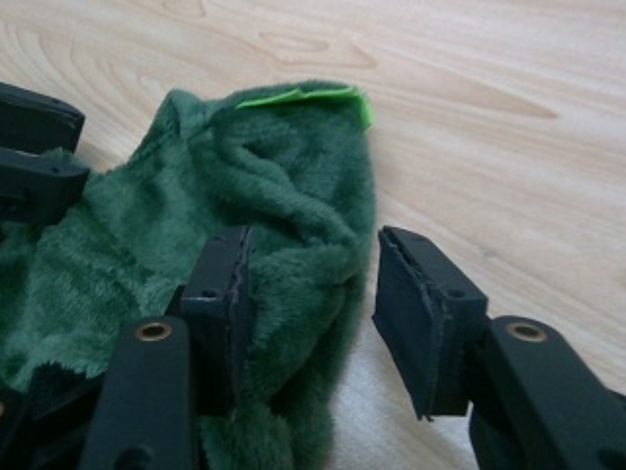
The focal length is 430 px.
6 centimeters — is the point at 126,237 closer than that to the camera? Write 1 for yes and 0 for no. 0
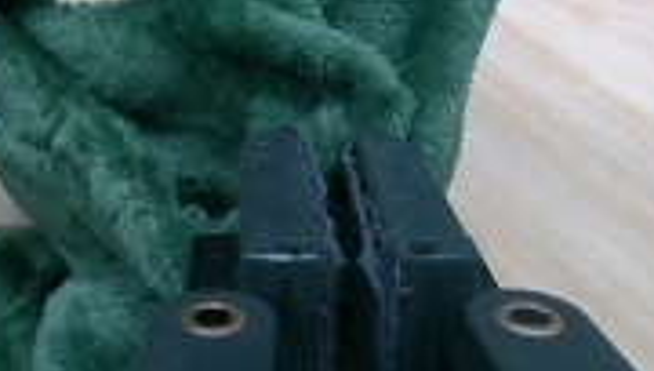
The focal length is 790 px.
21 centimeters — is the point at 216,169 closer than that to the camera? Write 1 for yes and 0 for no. 1
